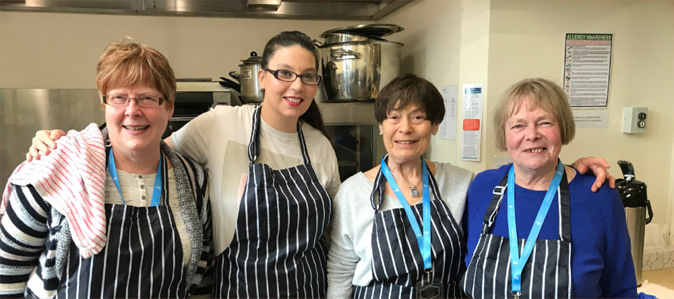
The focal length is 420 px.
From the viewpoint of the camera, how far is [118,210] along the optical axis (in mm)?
1077

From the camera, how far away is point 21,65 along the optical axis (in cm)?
257

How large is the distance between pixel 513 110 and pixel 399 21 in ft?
4.82

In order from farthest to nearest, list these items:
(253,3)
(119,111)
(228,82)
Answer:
1. (253,3)
2. (228,82)
3. (119,111)

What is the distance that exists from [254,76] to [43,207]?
1.17 m

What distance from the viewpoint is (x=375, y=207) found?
1.33 meters

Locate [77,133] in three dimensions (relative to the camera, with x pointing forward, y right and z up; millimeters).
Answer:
(1147, -712, 44)

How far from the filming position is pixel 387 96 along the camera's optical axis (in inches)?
54.2

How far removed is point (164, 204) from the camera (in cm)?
116

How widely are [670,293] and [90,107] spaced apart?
279 cm

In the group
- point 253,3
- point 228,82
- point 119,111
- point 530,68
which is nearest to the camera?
point 119,111

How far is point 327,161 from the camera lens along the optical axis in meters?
1.52

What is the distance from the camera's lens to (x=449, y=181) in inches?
56.2

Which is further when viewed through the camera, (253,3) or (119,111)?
(253,3)

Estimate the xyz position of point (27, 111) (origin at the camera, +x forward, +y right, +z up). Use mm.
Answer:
(2146, -1585, 197)

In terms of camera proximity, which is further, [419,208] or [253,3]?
[253,3]

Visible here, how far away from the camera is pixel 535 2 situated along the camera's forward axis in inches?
66.9

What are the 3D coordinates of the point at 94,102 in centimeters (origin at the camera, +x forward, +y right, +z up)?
(219, -127, 25)

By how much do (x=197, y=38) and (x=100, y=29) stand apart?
0.59 meters

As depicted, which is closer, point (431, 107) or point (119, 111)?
point (119, 111)

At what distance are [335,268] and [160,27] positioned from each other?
2080 mm

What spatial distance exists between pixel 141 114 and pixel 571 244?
1.20 m

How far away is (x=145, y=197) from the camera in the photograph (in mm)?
1137
